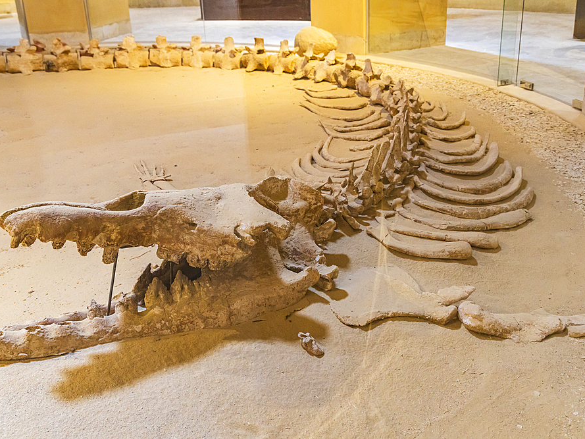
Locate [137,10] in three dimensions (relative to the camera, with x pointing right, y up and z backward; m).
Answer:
(-2.74, 3.71, -9.76)

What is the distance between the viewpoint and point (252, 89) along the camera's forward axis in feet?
26.1

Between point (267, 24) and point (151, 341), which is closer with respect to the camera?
point (151, 341)

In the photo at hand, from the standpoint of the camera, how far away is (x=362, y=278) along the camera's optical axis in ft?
9.01

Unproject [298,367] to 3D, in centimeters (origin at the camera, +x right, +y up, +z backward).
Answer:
(2, -60, -221)

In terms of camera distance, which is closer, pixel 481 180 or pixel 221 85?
pixel 481 180

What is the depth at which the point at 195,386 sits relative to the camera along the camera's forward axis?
6.91 feet

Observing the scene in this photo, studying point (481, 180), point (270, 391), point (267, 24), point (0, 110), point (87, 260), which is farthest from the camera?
point (267, 24)

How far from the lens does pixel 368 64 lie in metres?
6.96

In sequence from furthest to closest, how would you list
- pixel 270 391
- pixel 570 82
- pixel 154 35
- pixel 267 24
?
pixel 154 35, pixel 267 24, pixel 570 82, pixel 270 391

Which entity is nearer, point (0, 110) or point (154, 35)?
point (0, 110)

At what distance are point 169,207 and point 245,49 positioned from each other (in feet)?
25.6

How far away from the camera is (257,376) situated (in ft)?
7.09

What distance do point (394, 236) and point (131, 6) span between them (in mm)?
8493

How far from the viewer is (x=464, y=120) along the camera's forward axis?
5389 millimetres

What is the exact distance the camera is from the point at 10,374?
7.00ft

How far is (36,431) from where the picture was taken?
1906 mm

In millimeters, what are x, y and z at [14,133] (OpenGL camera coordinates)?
(-3068, 943, -6090)

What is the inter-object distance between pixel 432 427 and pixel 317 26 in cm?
902

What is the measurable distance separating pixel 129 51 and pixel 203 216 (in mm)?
8309

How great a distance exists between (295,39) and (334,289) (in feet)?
24.2

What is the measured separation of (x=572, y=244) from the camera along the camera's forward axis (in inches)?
129

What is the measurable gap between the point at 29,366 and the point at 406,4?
811cm
